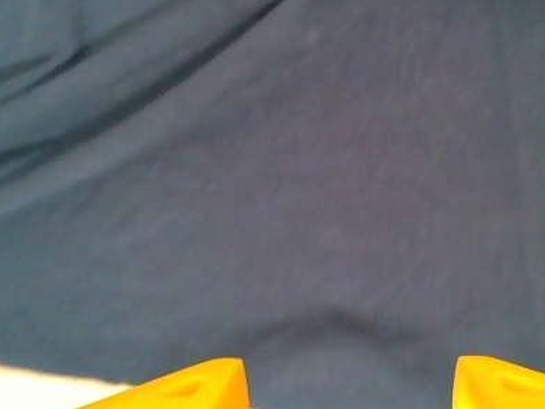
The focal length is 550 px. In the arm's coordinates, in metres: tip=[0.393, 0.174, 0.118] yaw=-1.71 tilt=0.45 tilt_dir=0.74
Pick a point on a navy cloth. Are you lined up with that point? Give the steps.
Navy cloth: at (244, 98)
Going straight down, the gripper lands at: (453, 227)
Offset right in the image ~ -0.081 m
Offset up in the image ~ 0.044 m
Image right, in the arm's axes = (cos(yaw), sin(yaw)) = (cos(-1.71), sin(-1.71)) = (-0.139, -0.990)
Image up, in the arm's axes = (-sin(yaw), cos(yaw)) = (0.990, -0.139)
Move = offset right * image right + offset up * image up = -0.081 * (-0.139, -0.990) + 0.044 * (0.990, -0.139) = (0.055, 0.074) m
Target = tip + move = (0.393, 0.174) + (0.055, 0.074) = (0.448, 0.248) m
Distance to move = sqrt(0.055**2 + 0.074**2) = 0.092 m
Lined up (within 0.02 m)? 0.092 >= 0.02, so no
